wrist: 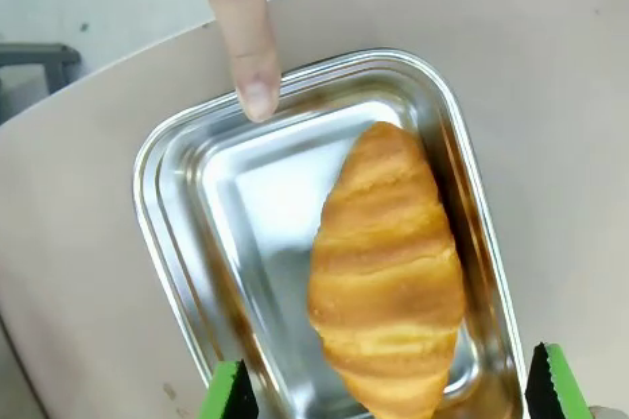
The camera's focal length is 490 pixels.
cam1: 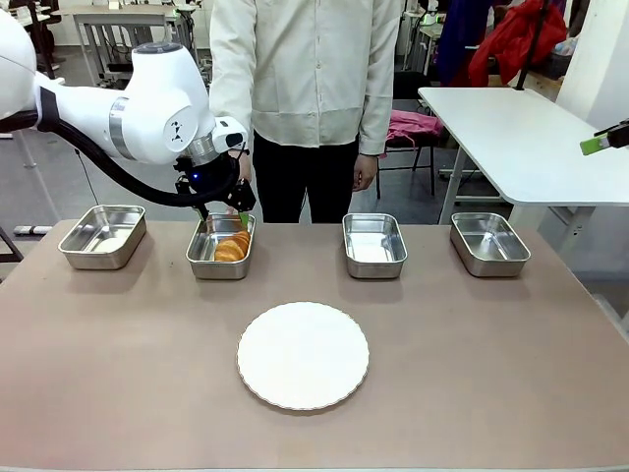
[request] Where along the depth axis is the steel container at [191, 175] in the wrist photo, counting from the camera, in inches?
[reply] roughly 8.4 in
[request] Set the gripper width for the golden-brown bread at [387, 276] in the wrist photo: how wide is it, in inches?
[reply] roughly 2.6 in
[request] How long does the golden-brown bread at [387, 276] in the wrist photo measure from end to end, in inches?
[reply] roughly 4.6 in
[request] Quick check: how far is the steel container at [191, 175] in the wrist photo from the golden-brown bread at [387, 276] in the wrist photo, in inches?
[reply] roughly 3.9 in
